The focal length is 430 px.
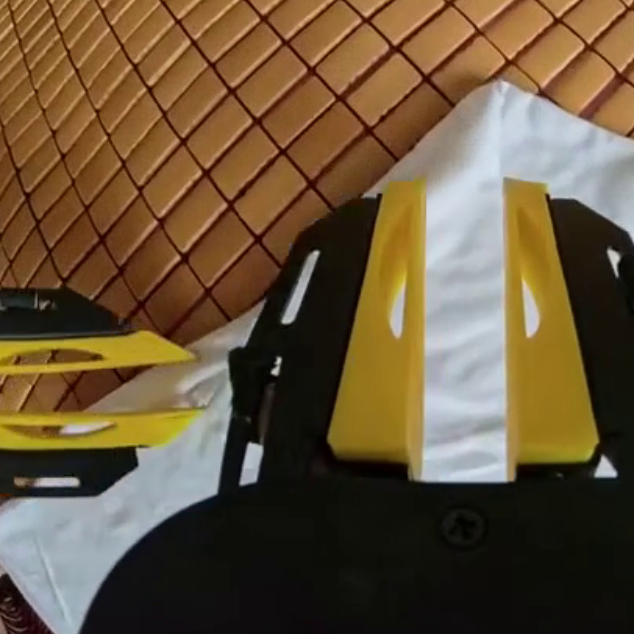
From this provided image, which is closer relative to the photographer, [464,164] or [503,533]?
[503,533]

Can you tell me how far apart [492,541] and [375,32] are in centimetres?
23.2

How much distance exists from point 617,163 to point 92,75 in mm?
333

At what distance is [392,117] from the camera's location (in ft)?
0.658

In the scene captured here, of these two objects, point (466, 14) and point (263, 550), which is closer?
point (263, 550)

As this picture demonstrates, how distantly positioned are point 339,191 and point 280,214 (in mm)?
34

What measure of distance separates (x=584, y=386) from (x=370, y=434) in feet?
0.114

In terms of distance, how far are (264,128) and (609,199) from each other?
184 mm

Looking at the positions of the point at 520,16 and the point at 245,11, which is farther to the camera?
the point at 245,11

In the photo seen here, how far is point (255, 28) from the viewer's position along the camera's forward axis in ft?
0.719

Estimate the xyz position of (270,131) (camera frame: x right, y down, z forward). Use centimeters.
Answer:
(-2.8, -9.5, 22.1)

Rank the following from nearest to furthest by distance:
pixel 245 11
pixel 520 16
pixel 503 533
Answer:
pixel 503 533 < pixel 520 16 < pixel 245 11

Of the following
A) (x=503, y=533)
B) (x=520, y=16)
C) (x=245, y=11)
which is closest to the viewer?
(x=503, y=533)

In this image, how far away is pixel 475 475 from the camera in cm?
20.7

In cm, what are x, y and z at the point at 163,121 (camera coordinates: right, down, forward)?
(-9.7, -10.7, 24.2)

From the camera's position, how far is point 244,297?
234mm

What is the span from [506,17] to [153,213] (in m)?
0.227

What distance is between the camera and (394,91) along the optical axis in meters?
0.199

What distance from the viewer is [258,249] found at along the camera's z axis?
22.9 cm

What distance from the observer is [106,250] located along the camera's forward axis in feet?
0.862

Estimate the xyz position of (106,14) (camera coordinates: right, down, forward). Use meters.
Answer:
(-0.170, -0.194, 0.258)

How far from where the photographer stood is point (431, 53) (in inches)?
7.48

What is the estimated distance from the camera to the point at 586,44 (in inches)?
6.49
